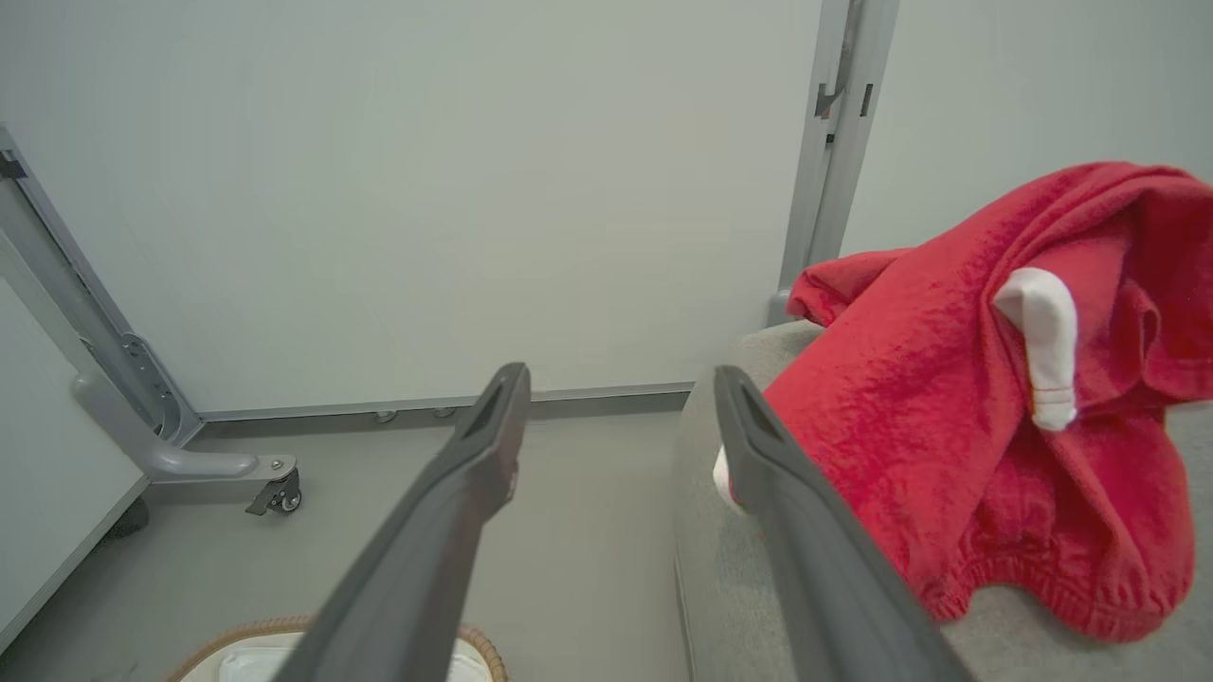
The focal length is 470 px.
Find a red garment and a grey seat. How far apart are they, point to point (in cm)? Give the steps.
Red garment: at (991, 500), depth ~ 18.6 cm
Grey seat: at (1012, 642), depth ~ 17.9 cm
Offset across the image ~ 5.7 cm
Depth offset = 18.6 - 17.9 = 0.7 cm
Distance = sqrt(offset across the image**2 + depth offset**2) = sqrt(5.7**2 + 0.7**2) = 5.7 cm
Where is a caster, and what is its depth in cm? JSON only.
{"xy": [280, 498], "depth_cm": 65.0}
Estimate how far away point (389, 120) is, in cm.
53.3
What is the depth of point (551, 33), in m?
0.494
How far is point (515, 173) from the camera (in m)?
0.572
